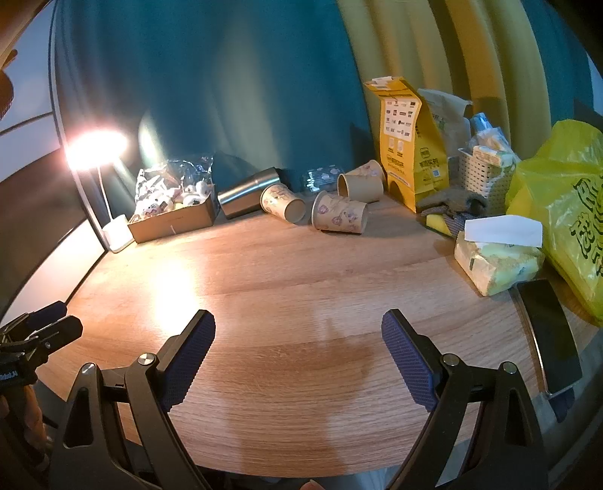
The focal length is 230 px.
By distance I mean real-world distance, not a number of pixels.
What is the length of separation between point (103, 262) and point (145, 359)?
26.38 inches

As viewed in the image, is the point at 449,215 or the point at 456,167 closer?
the point at 449,215

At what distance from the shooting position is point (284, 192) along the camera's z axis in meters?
0.459

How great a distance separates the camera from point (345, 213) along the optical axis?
371 mm

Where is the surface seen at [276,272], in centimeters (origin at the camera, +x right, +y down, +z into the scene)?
(-3.5, 3.8, 35.0)

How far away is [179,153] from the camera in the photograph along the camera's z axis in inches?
20.58

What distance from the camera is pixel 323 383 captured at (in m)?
0.197

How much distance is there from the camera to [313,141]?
0.530m

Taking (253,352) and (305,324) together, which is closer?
(253,352)

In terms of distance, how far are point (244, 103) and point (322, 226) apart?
0.363m

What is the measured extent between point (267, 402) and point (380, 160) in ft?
1.865

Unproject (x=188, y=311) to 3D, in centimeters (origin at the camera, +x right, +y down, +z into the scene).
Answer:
(-16.4, 9.4, 30.7)

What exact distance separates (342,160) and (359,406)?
539mm

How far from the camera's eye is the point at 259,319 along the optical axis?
0.280 metres

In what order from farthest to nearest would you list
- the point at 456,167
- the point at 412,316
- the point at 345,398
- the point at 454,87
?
the point at 454,87 > the point at 456,167 > the point at 412,316 > the point at 345,398

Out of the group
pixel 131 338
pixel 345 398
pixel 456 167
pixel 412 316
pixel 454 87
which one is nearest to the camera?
pixel 345 398

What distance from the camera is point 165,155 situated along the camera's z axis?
51.3cm

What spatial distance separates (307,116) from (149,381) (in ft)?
1.874

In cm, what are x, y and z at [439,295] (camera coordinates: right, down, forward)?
(17.2, 5.9, 24.6)

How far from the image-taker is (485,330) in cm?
18.5

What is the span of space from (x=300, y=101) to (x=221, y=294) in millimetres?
454

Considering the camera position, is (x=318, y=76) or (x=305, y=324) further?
(x=318, y=76)

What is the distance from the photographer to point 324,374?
0.674 ft
